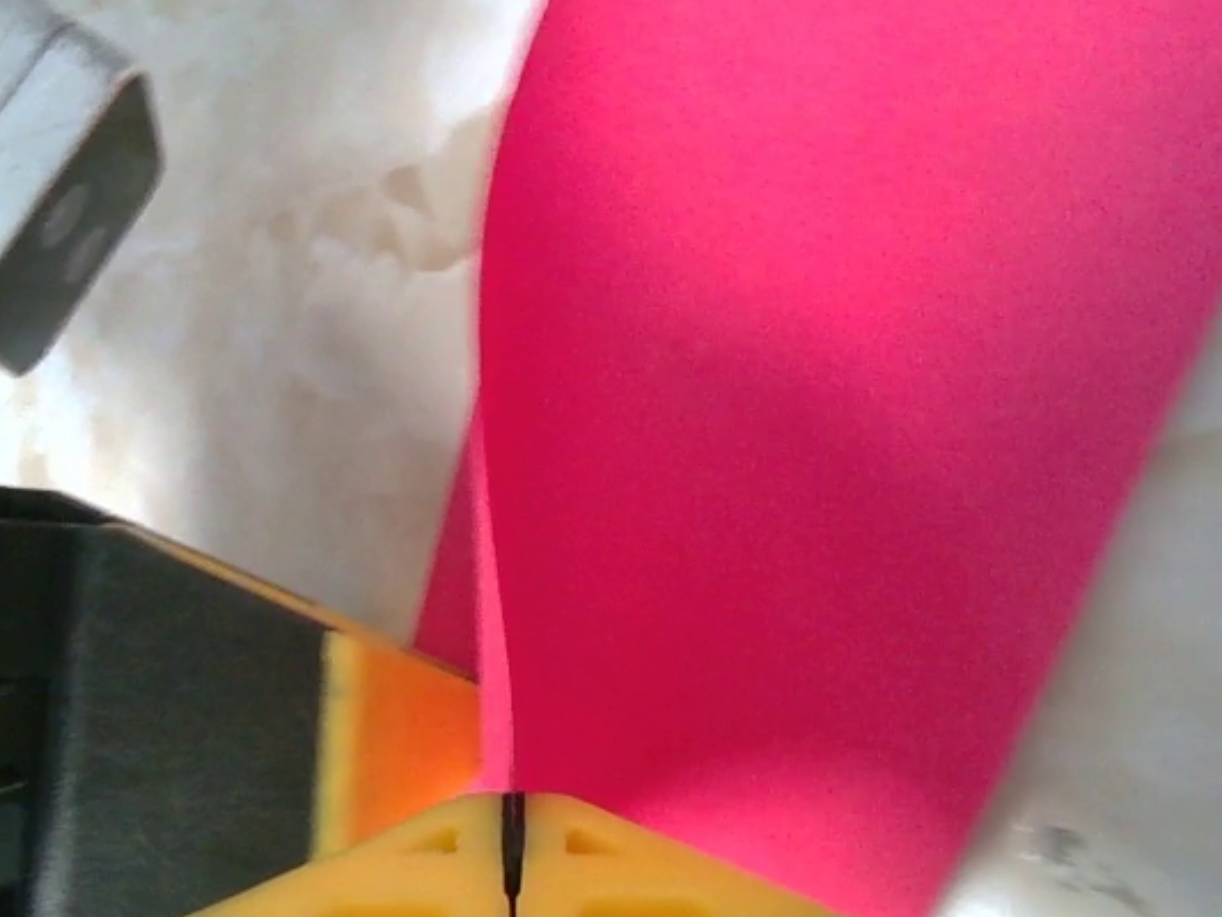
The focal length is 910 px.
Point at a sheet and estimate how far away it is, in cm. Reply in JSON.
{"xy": [833, 400], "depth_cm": 11.6}
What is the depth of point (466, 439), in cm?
15.6
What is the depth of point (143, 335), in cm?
22.5
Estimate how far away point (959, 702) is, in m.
0.11
